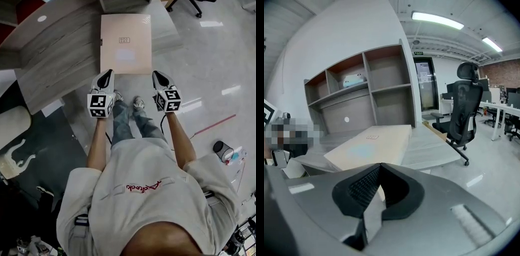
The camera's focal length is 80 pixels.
1. what is distance of the folder at 372,145 to the camera
In inches, please. Roughly is fine. Just the number.
9
2. Report the depth value at the point at 325,170. In inches, please. Roughly is fine. Just the number.
8
3. Let me check the distance from the point at 443,71 to the folder at 372,145. In inches, please. Roughly is fine. Just the number.
157
4. Estimate the camera's range to the point at 383,85. In inches, please. Roughly is fine. Just the number.
20
5. Given the point at 443,71 and the point at 410,155, return the one closer to the camera.
point at 410,155
6. So which is further, the point at 332,114 or the point at 360,83?
point at 332,114
7. Estimate depth: the point at 400,117. In inches, please. Roughly is fine. Just the number.
24
